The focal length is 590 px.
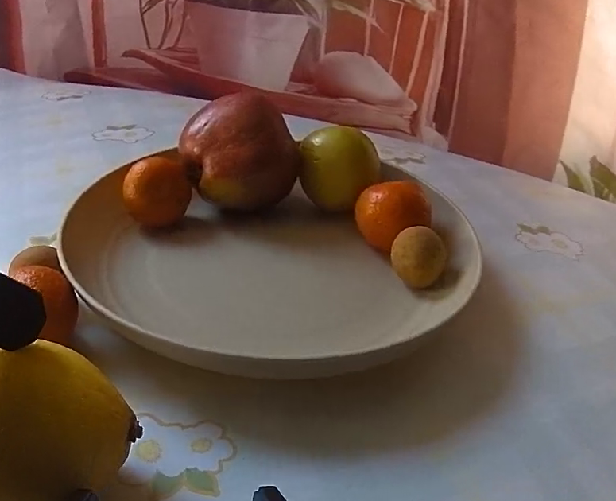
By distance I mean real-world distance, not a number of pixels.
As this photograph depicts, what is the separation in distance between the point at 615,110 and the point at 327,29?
0.928ft

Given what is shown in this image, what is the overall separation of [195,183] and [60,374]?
188 millimetres

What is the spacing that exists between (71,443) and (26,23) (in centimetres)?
71.1

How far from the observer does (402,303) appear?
26.8 cm

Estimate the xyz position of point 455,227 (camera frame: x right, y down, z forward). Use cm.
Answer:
(7.5, -1.4, 29.6)

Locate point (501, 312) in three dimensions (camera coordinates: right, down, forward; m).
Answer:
(0.095, 0.026, 0.279)

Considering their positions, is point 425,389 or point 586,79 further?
point 586,79

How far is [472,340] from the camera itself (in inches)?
10.17

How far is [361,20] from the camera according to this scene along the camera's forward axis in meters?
0.539

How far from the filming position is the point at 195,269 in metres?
0.277

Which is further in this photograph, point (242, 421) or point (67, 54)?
point (67, 54)

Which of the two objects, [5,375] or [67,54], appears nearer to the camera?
[5,375]

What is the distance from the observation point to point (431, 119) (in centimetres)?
56.8

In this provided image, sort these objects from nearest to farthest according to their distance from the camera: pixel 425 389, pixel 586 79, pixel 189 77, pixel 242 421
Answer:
pixel 242 421 → pixel 425 389 → pixel 586 79 → pixel 189 77

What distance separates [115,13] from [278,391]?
0.574 metres

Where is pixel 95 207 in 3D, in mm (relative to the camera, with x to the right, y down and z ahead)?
(-107, -24, 290)

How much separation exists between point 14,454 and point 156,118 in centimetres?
38.3

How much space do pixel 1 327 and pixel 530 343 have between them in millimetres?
223

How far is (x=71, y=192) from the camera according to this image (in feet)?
1.136

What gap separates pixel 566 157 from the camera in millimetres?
541

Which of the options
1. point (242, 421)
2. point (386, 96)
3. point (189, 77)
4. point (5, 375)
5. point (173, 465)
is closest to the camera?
point (5, 375)

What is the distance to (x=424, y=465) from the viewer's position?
196mm

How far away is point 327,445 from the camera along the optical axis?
0.657ft
